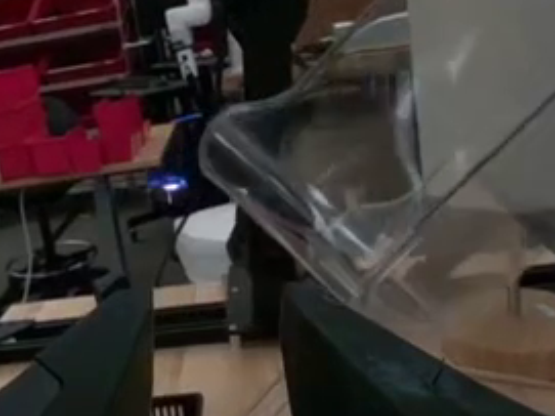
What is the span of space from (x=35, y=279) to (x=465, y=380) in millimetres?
3386

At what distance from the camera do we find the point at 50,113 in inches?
93.88

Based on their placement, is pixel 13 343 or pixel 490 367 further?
pixel 13 343

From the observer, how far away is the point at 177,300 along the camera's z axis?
889mm

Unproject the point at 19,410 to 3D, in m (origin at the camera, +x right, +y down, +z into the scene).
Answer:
(-0.025, 0.019, 0.060)

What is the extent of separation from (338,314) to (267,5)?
0.573 m

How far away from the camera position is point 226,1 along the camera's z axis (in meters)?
0.625

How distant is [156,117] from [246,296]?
2.569 meters

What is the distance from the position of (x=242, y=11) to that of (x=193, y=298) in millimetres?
414

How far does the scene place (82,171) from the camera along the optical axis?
2273 millimetres

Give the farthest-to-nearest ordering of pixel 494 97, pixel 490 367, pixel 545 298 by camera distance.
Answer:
1. pixel 545 298
2. pixel 490 367
3. pixel 494 97

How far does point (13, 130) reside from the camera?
223.6 centimetres

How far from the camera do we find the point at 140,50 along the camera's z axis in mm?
4224

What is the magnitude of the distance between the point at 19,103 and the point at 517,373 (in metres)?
2.005

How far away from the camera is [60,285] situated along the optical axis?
10.517ft

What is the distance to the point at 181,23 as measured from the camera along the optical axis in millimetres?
2409

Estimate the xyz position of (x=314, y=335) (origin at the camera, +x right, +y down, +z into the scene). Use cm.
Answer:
(0.4, 1.7, 9.0)

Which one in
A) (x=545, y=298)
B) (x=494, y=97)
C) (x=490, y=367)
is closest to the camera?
(x=494, y=97)

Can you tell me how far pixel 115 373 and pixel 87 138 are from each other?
7.532 feet

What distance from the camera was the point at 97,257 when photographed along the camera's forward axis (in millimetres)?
3349

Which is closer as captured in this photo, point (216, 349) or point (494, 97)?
point (494, 97)

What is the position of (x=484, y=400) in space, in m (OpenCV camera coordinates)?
(0.021, 0.020, 0.071)
